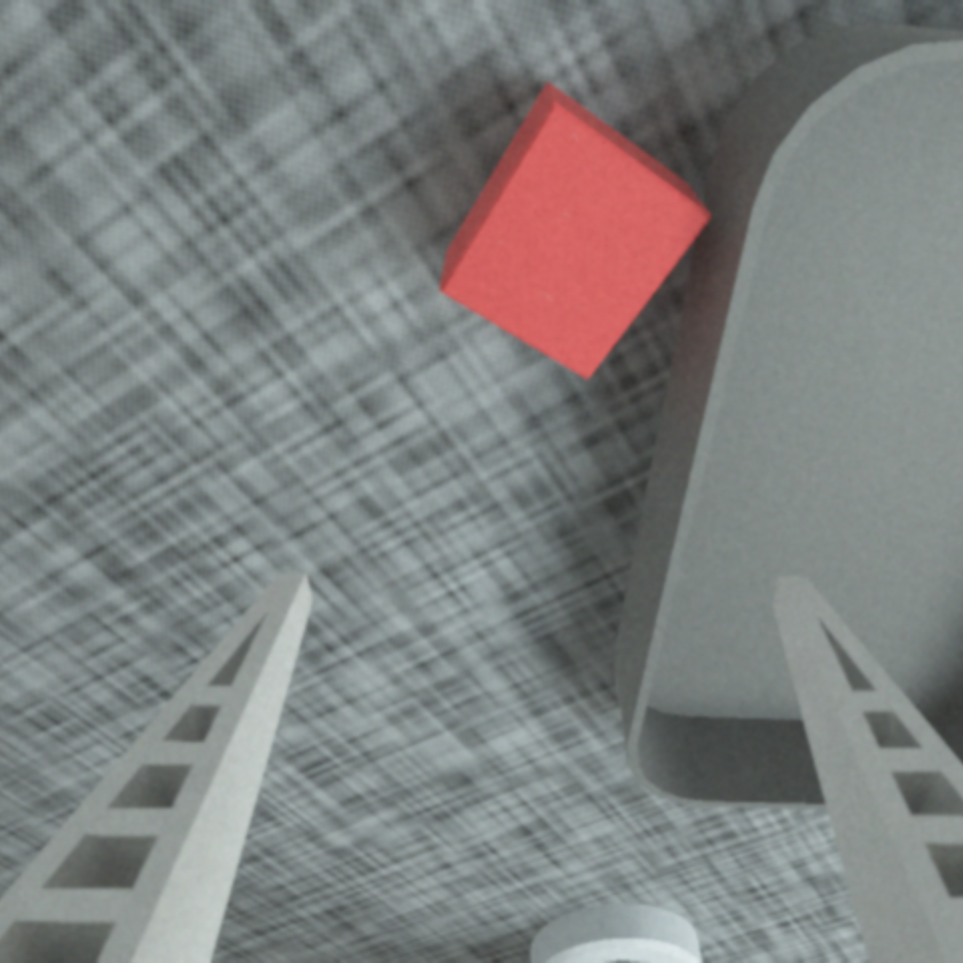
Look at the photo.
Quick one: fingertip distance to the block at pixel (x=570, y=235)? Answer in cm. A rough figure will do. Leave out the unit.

9

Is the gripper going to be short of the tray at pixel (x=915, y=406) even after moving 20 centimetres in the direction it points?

No

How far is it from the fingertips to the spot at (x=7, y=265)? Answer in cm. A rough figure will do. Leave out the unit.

18

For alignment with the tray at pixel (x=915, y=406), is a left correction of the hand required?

No

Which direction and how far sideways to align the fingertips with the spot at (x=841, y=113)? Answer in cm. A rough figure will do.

7 to the right

